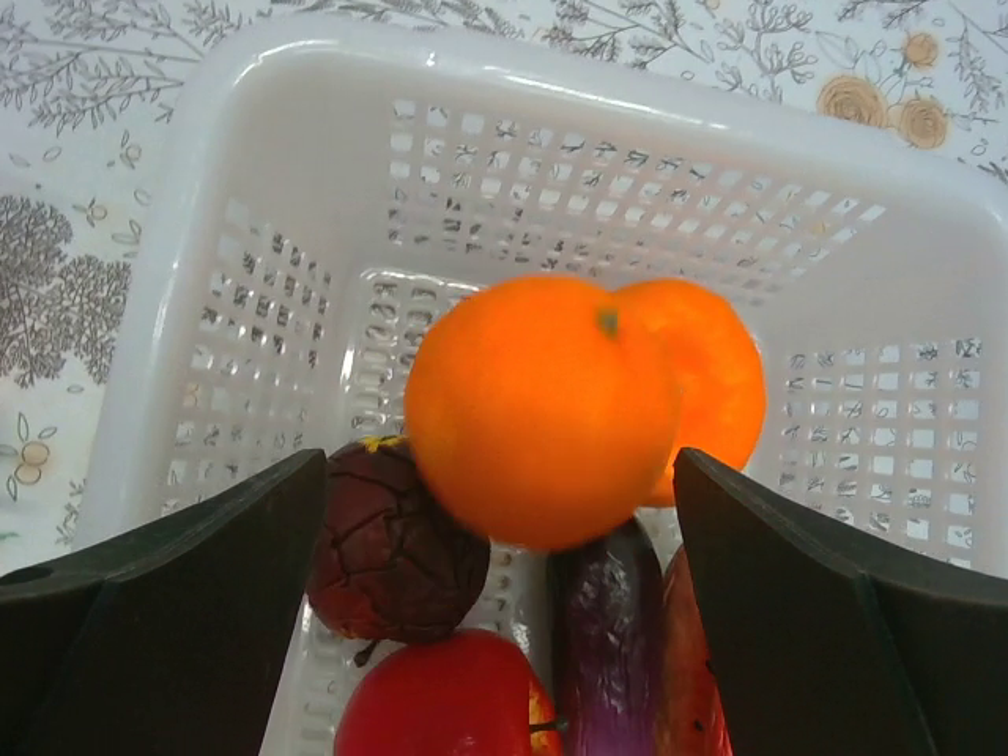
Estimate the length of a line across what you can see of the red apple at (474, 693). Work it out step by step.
Real size ~ 6.5 cm
Endpoints: (353, 693), (547, 693)
Size in pixels = 547 - 353 = 194 px
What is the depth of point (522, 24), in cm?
28.3
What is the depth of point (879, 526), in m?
0.210
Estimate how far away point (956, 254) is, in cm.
19.2
